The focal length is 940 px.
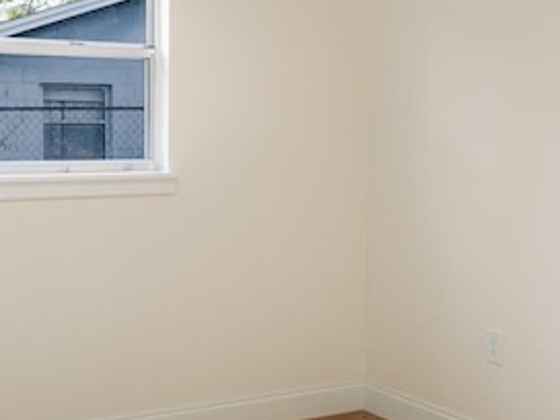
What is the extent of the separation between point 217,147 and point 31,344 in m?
1.05

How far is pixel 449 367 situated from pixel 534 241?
0.67m

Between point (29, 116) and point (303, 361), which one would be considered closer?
point (29, 116)

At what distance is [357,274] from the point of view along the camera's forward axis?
4.14 meters

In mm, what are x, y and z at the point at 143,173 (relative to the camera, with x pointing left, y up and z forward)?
(525, 138, 3547)

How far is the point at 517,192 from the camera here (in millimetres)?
3408

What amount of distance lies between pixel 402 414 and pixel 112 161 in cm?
160

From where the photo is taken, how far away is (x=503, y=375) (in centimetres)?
351

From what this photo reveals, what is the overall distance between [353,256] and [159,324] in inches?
37.6

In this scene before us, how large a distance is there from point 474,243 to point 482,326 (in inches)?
12.1

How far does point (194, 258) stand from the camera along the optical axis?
146 inches

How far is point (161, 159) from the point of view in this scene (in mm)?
3638

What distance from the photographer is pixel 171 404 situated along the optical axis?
369 centimetres

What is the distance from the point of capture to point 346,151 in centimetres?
406

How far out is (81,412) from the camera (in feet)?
11.4

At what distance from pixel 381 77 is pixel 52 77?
1401mm

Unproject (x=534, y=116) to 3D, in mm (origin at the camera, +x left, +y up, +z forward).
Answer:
(-882, 329, 3325)

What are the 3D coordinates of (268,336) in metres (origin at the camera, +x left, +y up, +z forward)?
(0.05, -0.53, 3.92)

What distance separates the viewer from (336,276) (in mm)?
4083
